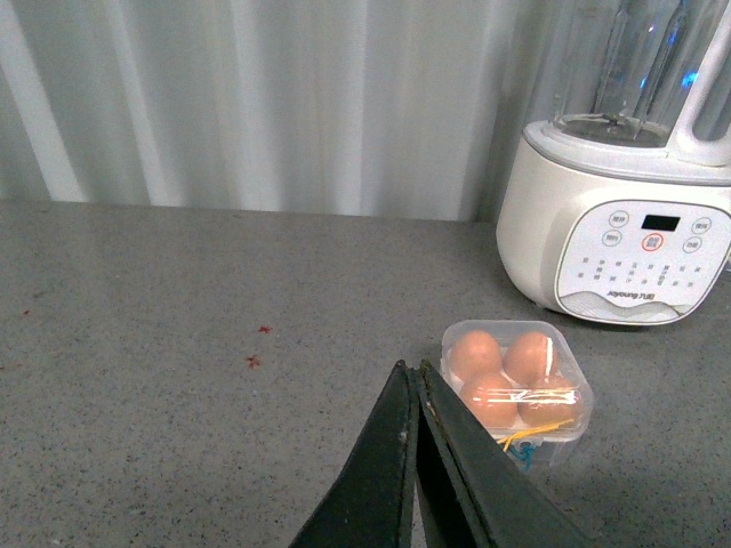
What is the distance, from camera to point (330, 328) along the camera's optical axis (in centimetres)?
46.2

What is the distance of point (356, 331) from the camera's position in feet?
1.505

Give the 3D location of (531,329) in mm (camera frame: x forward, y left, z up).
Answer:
(376, -138, -40)

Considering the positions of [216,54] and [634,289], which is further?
[216,54]

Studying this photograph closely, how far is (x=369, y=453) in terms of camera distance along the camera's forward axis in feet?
0.227

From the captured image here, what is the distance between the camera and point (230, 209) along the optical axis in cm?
70.5

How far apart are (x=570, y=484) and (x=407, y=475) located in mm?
317

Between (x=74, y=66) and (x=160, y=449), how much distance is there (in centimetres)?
54.0

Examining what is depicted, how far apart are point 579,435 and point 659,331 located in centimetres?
24.3

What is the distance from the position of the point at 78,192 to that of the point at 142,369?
1.439 ft

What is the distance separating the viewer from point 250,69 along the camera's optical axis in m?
0.601

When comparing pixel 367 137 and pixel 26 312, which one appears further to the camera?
pixel 367 137

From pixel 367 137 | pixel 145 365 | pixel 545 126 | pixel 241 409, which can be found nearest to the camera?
pixel 241 409

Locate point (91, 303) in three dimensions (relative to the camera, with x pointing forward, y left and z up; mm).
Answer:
(474, 286, -23)

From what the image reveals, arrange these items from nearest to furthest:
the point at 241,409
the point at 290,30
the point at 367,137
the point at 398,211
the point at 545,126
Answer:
the point at 241,409 → the point at 545,126 → the point at 290,30 → the point at 367,137 → the point at 398,211

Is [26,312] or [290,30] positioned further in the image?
[290,30]

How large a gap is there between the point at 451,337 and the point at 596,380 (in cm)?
15.7

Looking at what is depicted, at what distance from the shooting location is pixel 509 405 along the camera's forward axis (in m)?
0.312

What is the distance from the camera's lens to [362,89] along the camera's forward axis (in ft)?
2.020

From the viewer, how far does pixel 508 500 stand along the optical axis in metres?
0.061

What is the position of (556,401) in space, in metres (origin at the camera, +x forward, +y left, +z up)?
(0.311, -0.131, -0.083)

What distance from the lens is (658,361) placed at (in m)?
0.447

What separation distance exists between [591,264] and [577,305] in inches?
1.90
